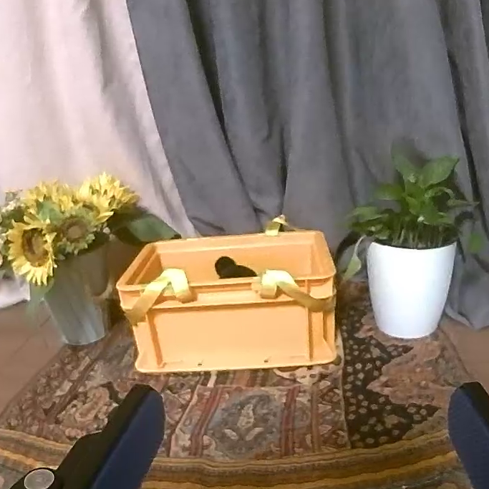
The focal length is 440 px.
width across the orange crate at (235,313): 28.8 cm.
